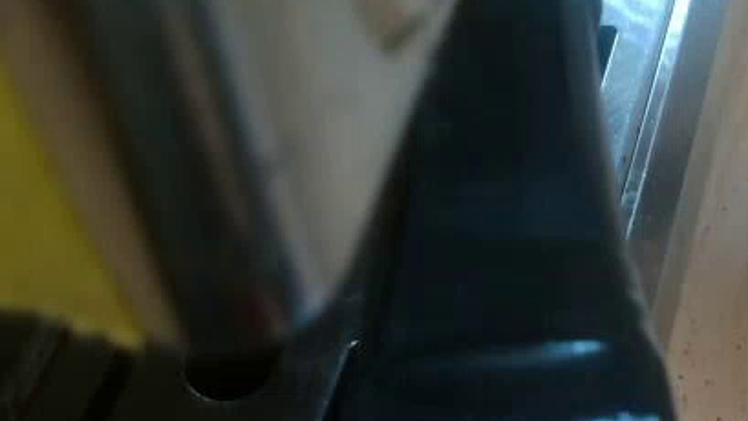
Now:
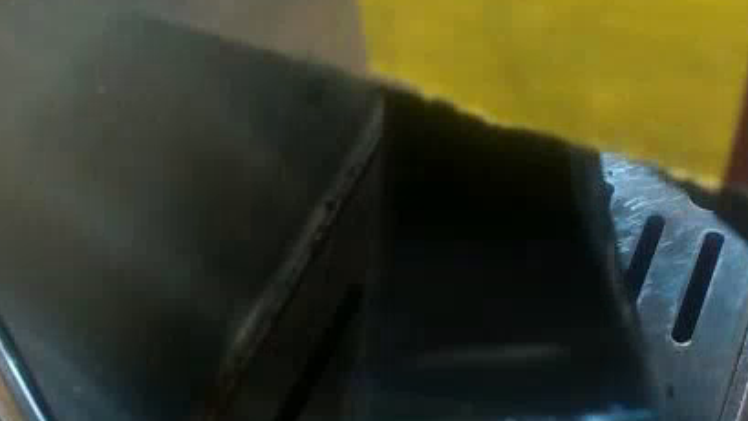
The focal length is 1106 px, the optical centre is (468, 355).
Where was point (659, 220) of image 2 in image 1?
hidden
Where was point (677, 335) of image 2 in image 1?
hidden
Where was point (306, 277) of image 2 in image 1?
hidden
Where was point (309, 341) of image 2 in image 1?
[101, 361]
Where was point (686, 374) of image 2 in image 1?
hidden
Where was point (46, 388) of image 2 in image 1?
out of view
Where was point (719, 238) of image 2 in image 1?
hidden
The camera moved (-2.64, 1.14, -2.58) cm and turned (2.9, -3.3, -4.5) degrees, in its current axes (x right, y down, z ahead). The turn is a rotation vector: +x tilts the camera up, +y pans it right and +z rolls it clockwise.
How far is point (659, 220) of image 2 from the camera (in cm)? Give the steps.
In image 1: hidden, so can't triangulate
Depth by eye: about 29.0 cm
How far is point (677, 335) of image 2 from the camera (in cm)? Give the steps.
In image 1: hidden, so can't triangulate
Depth by eye: about 27.0 cm
